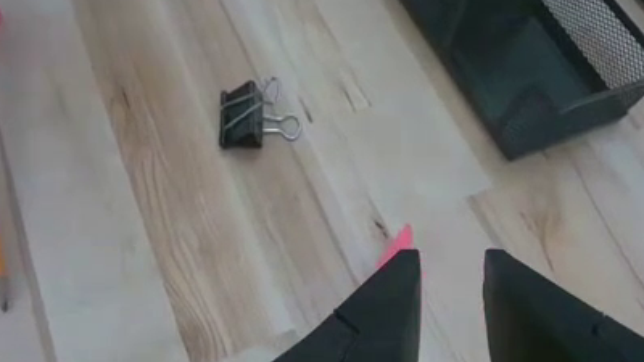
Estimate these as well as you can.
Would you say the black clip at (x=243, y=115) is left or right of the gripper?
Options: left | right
left

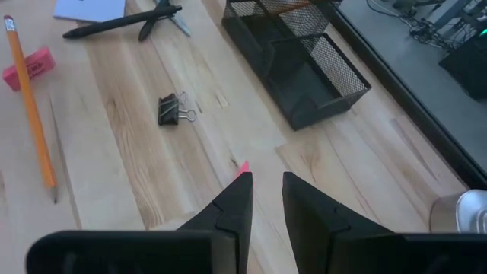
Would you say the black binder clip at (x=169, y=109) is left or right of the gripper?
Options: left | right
left

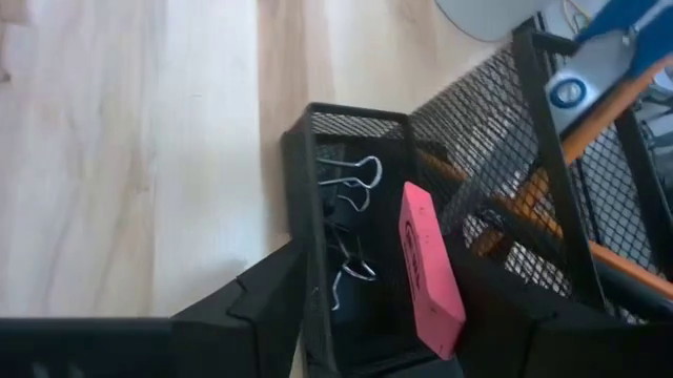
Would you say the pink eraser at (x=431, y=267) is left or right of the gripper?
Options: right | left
right

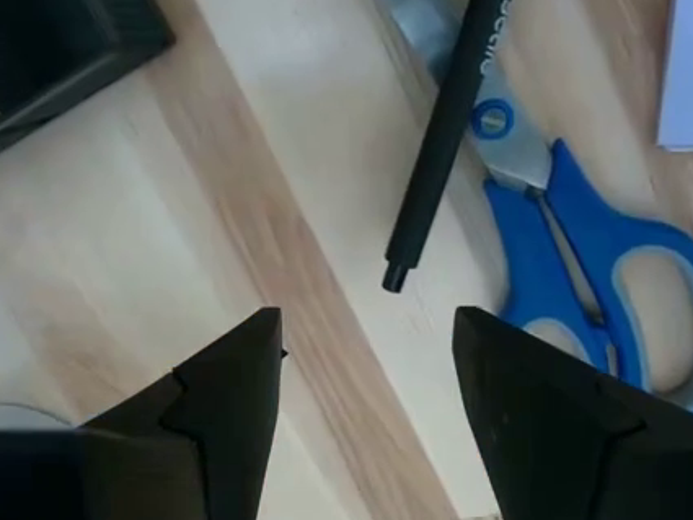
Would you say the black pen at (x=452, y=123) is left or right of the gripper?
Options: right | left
right

